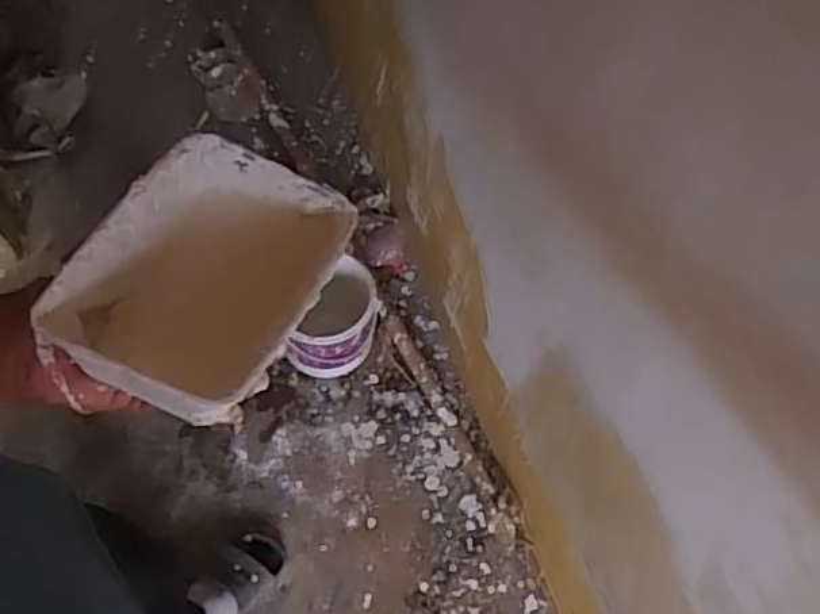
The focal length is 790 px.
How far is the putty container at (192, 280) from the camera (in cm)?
47.9
